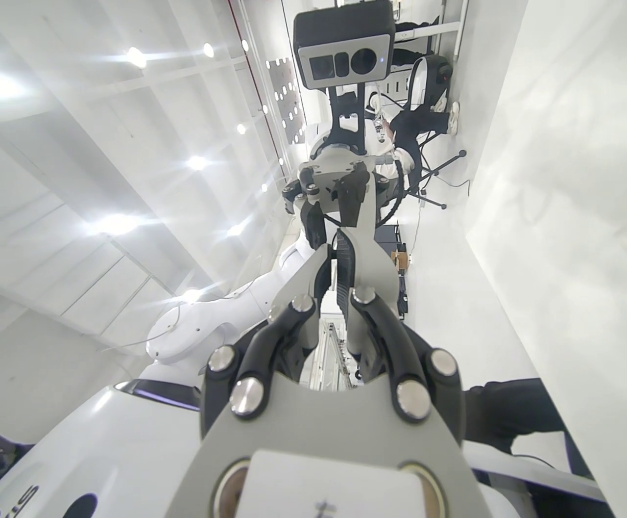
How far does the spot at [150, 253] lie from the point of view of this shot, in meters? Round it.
3.8m

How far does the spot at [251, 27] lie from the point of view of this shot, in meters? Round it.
5.0m

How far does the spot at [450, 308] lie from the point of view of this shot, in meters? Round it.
2.3m

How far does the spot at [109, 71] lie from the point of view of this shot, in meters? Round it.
3.1m

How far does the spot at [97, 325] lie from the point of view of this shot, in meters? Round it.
3.4m

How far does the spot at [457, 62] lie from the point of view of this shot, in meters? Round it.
2.1m

